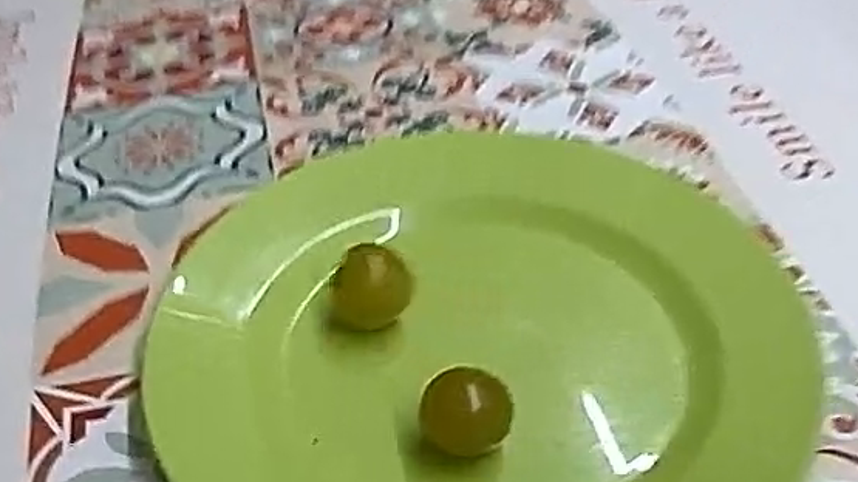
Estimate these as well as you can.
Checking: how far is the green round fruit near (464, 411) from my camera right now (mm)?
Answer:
270
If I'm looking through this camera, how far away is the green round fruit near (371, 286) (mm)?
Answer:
313
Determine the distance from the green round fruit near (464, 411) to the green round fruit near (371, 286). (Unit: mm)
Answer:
63
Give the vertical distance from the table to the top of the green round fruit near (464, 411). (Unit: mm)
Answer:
29
